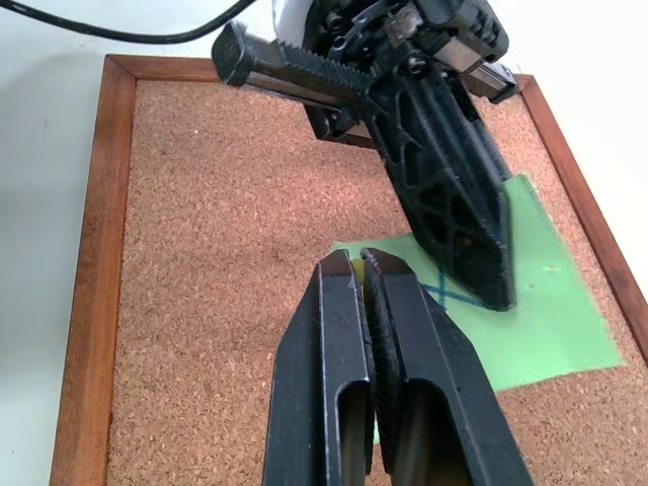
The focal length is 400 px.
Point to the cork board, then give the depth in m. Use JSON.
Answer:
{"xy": [224, 263], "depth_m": 0.196}

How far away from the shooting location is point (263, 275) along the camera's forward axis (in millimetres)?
197

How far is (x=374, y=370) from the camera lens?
0.062 meters

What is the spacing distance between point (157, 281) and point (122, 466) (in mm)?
76

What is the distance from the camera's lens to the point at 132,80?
236 mm

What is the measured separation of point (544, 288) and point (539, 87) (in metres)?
0.256

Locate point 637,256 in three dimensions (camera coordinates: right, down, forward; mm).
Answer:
(205, 10, 251)

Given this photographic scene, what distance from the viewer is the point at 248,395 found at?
17.1cm

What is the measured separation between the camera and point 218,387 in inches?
6.70

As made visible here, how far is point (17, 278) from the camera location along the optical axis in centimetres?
18.2

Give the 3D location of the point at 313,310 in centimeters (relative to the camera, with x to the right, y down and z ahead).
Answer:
(-0.1, 1.2, 7.2)

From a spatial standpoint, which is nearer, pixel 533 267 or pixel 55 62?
pixel 533 267

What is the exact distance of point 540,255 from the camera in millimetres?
110

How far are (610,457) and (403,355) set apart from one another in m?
0.196

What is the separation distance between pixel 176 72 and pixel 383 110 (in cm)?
17.3

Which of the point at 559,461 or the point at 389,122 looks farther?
the point at 559,461

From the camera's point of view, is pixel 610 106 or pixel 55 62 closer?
pixel 55 62

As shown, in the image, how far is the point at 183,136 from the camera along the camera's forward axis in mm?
228
